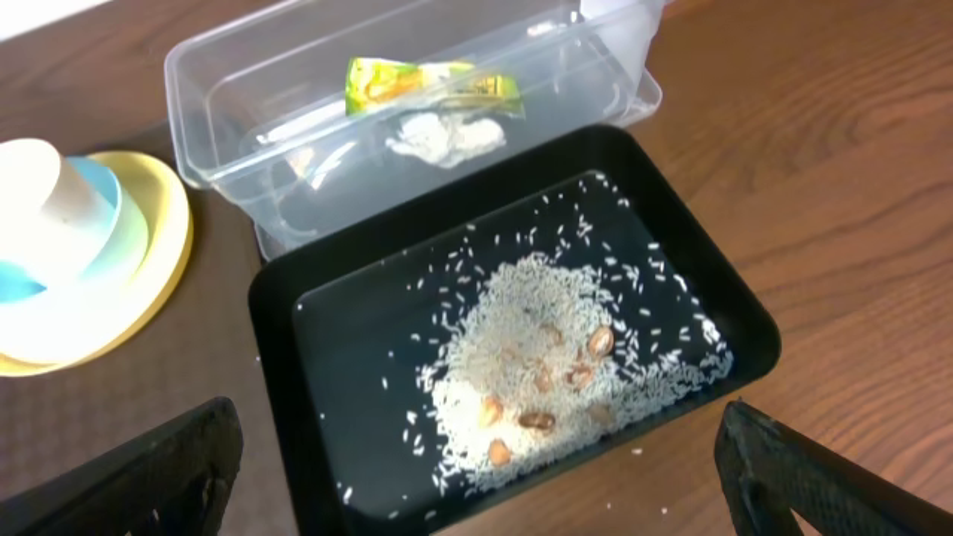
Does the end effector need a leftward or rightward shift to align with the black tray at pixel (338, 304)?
left
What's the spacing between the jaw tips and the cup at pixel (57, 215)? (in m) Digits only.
0.329
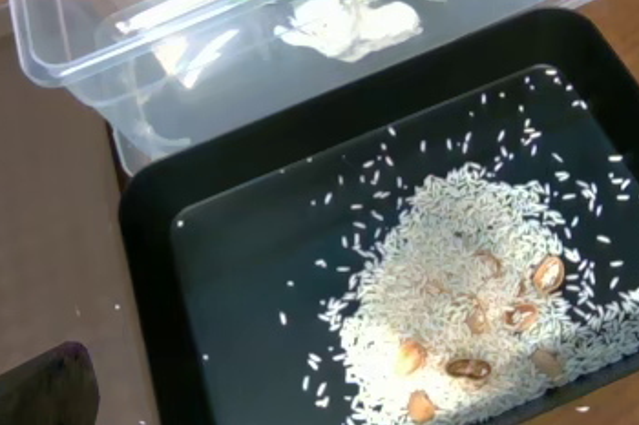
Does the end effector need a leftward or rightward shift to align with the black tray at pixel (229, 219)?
left
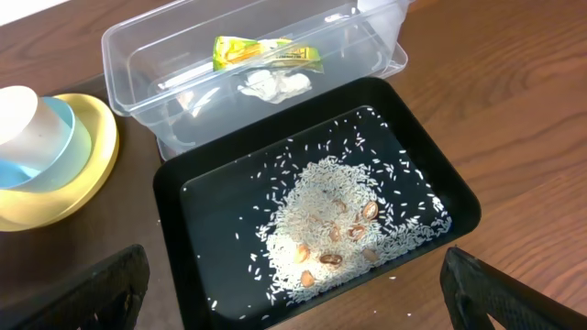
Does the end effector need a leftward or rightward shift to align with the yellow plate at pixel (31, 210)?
left
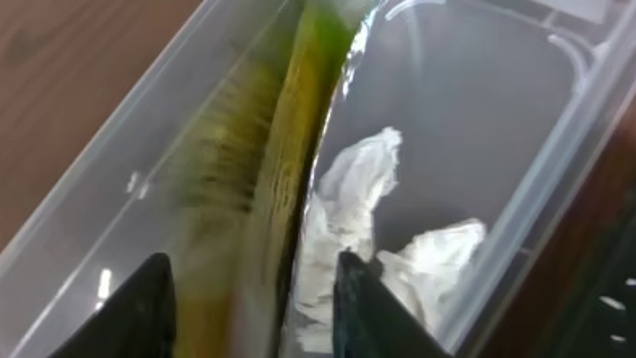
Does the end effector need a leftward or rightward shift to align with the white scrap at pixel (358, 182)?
right
